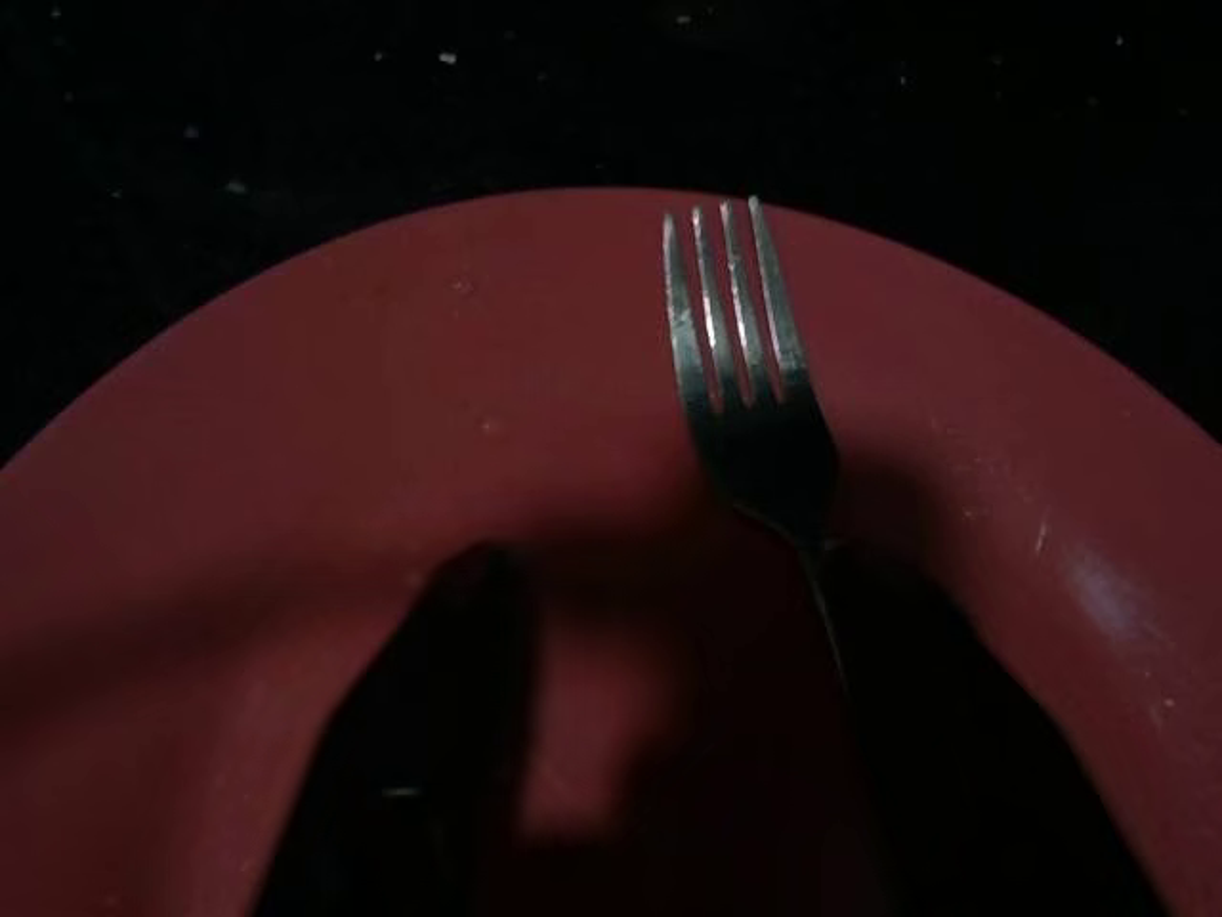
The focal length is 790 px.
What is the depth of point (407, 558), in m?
0.105
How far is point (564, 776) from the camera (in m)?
0.092
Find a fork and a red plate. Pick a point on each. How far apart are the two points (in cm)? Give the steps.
Fork: at (760, 434), depth ≈ 11.0 cm
Red plate: at (447, 381), depth ≈ 11.1 cm
Gap in the image plane ≈ 4.5 cm
Depth gap = 11.1 - 11.0 = 0.1 cm
Total distance = sqrt(gap in the image plane^2 + depth gap^2) = sqrt(4.5^2 + 0.1^2) = 4.5 cm
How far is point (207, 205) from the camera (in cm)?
14.7
